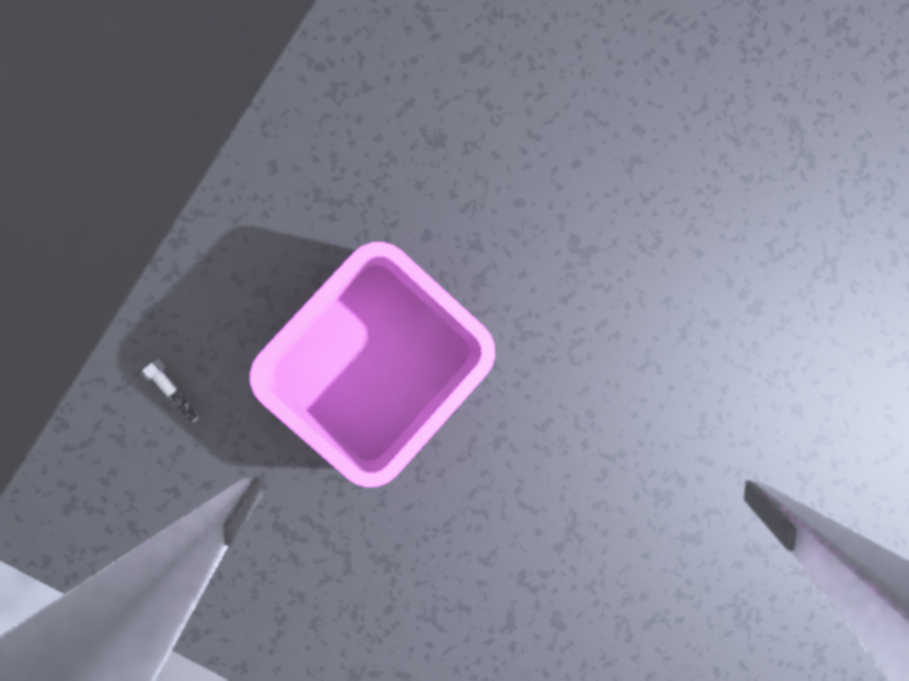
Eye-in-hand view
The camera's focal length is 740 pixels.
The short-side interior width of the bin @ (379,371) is 9.2 centimeters.
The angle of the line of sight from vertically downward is 8°.
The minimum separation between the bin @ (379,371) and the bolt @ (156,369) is 4.4 centimeters.
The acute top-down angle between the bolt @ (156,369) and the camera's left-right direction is 50°.
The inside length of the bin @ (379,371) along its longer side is 10.5 centimeters.
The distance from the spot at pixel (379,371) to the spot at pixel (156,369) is 14.0 centimeters.
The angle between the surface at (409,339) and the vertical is 90°.
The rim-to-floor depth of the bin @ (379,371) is 5.2 centimeters.
